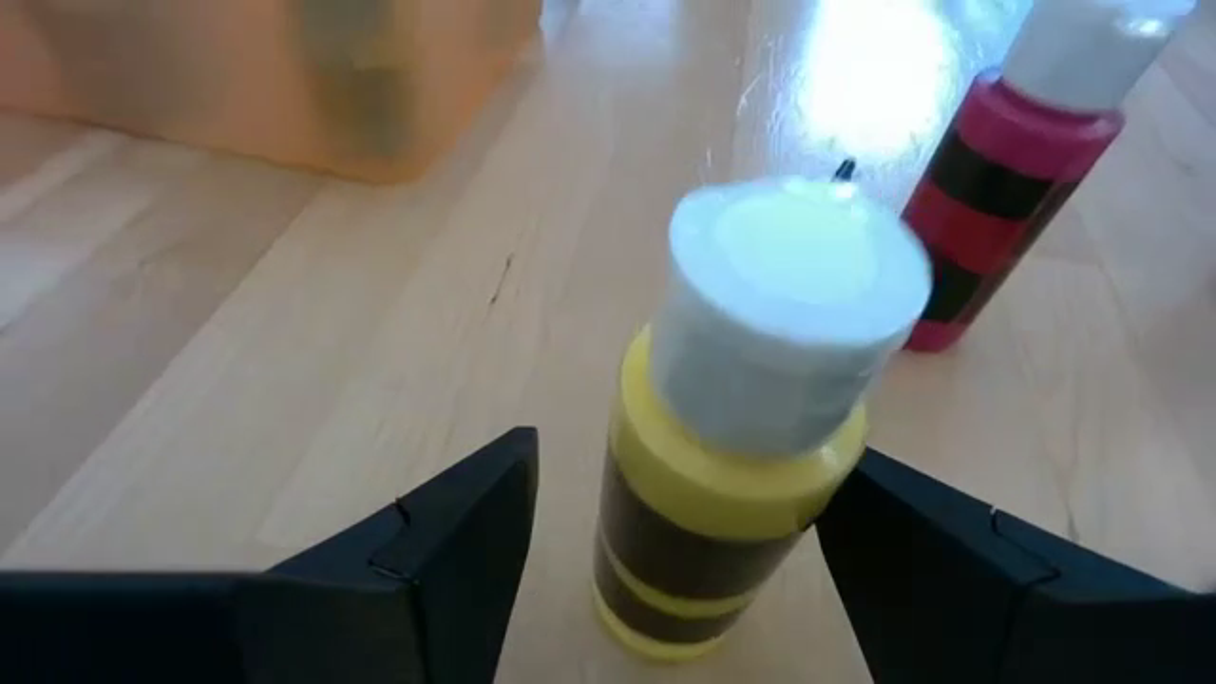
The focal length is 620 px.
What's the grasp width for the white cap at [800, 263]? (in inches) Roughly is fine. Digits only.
1
